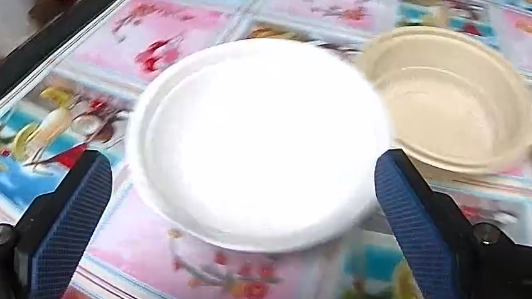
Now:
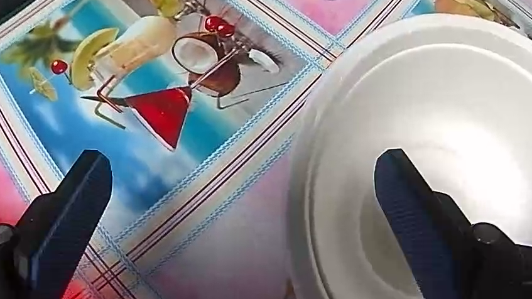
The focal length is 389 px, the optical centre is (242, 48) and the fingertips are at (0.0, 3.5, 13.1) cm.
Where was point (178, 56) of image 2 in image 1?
[76, 128]
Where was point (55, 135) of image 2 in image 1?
[12, 190]
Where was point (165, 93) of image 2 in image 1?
[73, 149]
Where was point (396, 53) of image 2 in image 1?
[186, 77]
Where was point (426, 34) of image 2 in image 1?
[205, 60]
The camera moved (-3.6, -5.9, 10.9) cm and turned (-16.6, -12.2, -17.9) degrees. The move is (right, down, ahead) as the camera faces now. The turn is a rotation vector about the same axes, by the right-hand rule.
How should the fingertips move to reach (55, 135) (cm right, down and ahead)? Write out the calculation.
Same point in image 1: (12, 190)
Lens distortion: too large to triangulate
Estimated depth ≈ 16.5 cm
Right of the camera ≈ -8.8 cm
Down from the camera ≈ 4.1 cm
Offset = (right, down, depth) - fingertips = (-8.8, 4.1, 16.5) - (0.0, 3.5, 13.1) = (-8.8, 0.6, 3.4) cm
Between the fingers? no
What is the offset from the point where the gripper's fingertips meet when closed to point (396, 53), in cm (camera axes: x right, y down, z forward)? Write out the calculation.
Same point in image 1: (186, 77)
Lens distortion: too large to triangulate
Estimated depth ≈ 14.0 cm
Right of the camera ≈ 5.9 cm
Down from the camera ≈ 0.2 cm
Offset = (right, down, depth) - fingertips = (5.9, 0.2, 14.0) - (0.0, 3.5, 13.1) = (5.9, -3.3, 0.9) cm
Between the fingers? no
